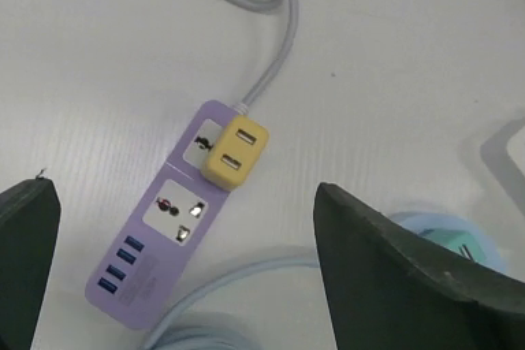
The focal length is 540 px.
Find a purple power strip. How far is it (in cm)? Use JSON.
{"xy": [131, 283], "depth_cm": 34.6}
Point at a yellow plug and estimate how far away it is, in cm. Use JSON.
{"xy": [235, 153], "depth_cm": 32.0}
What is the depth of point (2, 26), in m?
0.393
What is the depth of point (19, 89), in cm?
38.7
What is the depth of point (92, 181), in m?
0.382
